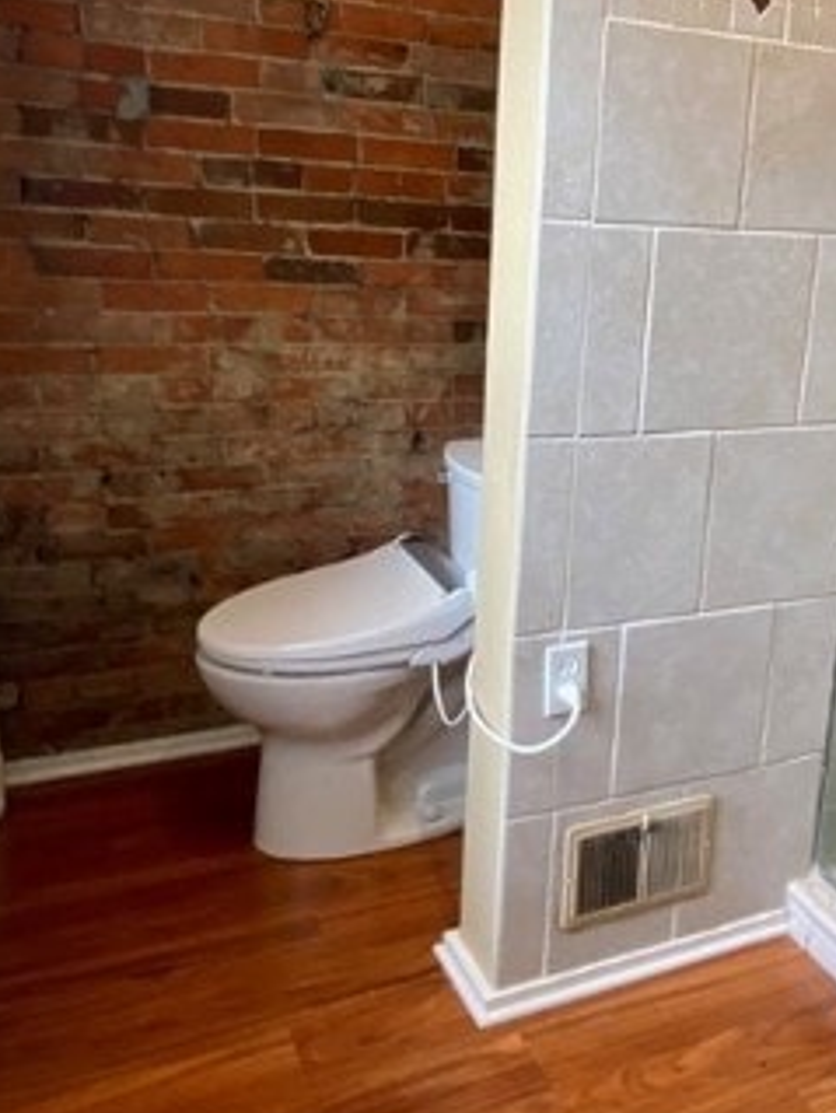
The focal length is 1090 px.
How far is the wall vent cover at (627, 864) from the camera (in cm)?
176.3
